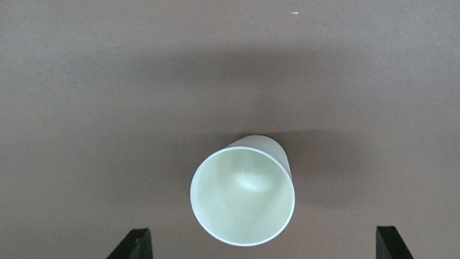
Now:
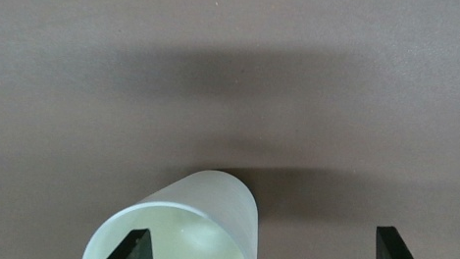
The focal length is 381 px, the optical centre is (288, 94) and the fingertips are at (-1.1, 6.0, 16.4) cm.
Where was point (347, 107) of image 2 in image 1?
[345, 86]
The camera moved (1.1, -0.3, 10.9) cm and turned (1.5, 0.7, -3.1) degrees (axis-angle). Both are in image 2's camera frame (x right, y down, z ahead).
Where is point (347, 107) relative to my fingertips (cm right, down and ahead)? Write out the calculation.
Same point in image 1: (345, 86)
Lens distortion: small
Corrected for the turn = (345, 86) rotated by (-1.5, -0.7, 3.1) degrees = (340, 99)
Disparity in y = 99 - 107 = -8 px, too small to triangulate
Depth by eye ~ 22.9 cm
Right of the camera = (x - centre x) * depth / focal length = (347 - 288) * 22.9 / 381 = 3.5 cm
Down from the camera = (y - centre y) * depth / focal length = (107 - 94) * 22.9 / 381 = 0.8 cm
Offset = (right, down, depth) - fingertips = (3.5, 0.8, 22.9) - (-1.1, 6.0, 16.4) = (4.6, -5.2, 6.5) cm
Between the fingers? no
